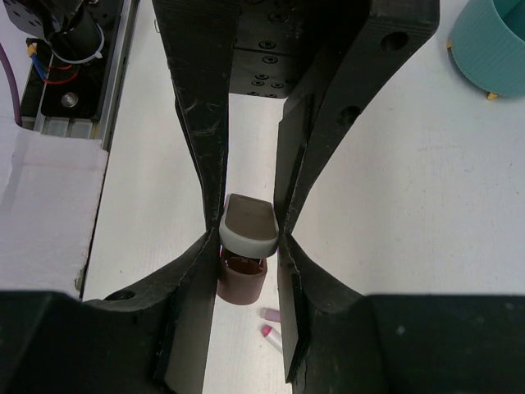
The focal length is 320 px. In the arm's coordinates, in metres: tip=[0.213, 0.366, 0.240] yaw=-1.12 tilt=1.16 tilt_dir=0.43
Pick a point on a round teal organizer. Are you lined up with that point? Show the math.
Round teal organizer: at (487, 36)
Going straight down, the gripper lands at: (249, 237)
Offset right in the picture ≈ 0.262 m
Offset up in the picture ≈ 0.253 m
Picture right, in the arm's axes = (cos(yaw), sin(yaw)) = (cos(-1.12), sin(-1.12)) = (0.436, -0.900)
Picture up, in the arm's axes = (-sin(yaw), cos(yaw)) = (0.900, 0.436)
Move = offset right × picture right + offset up × picture up = 0.262 × (0.436, -0.900) + 0.253 × (0.900, 0.436) = (0.342, -0.125) m
Target = tip + move = (0.213, 0.366) + (0.342, -0.125) = (0.555, 0.241) m
Distance to move = √(0.342² + (-0.125)²) = 0.364 m
Lined up (within 0.02 m)? 0.364 ≥ 0.02, so no
